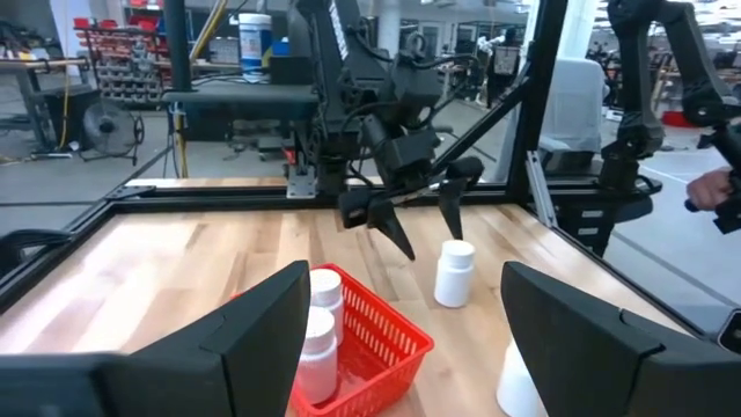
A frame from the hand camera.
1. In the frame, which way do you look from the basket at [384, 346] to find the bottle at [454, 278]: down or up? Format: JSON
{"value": "up"}
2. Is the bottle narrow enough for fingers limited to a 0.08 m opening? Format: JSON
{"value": true}
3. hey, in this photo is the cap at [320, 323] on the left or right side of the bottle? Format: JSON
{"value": "left"}
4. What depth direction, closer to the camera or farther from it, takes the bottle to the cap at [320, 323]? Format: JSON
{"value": "closer"}
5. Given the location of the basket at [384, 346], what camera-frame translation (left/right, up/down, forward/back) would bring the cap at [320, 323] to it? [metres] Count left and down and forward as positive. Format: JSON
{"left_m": -0.051, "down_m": 0.036, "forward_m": 0.050}
